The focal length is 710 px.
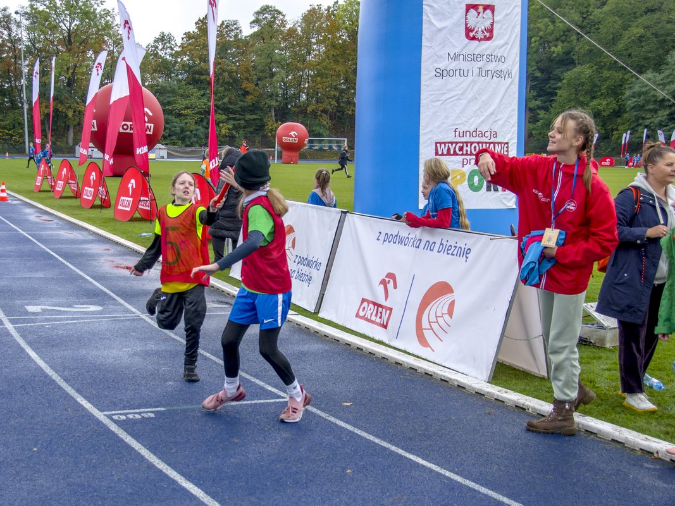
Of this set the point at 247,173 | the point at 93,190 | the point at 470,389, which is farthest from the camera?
the point at 93,190

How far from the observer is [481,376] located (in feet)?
20.9

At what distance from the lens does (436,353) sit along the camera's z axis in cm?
691

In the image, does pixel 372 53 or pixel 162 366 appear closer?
pixel 162 366

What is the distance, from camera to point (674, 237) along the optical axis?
16.2 ft

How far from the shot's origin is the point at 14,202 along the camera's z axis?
24457 mm

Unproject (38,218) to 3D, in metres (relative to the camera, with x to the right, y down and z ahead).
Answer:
(-8.25, -0.95, 19.70)

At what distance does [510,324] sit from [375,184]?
5052mm

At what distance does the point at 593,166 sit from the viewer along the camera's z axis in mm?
5287

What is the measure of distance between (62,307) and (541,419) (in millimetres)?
6408

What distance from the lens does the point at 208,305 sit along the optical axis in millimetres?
9631

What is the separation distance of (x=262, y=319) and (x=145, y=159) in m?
13.2

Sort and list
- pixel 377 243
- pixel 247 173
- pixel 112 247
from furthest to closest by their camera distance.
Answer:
pixel 112 247, pixel 377 243, pixel 247 173

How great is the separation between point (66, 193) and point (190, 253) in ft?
76.7

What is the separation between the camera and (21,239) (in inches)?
608

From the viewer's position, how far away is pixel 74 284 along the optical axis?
35.1ft

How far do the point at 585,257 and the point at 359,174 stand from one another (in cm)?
714

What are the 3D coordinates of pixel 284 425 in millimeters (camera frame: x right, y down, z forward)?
(-392, 1293, 5318)

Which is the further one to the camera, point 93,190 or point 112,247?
point 93,190

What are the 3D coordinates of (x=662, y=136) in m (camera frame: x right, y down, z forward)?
(16.89, -6.04, 36.98)

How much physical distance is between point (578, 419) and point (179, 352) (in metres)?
3.88

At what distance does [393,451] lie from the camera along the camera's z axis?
4.87 meters

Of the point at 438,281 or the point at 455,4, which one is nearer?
the point at 438,281
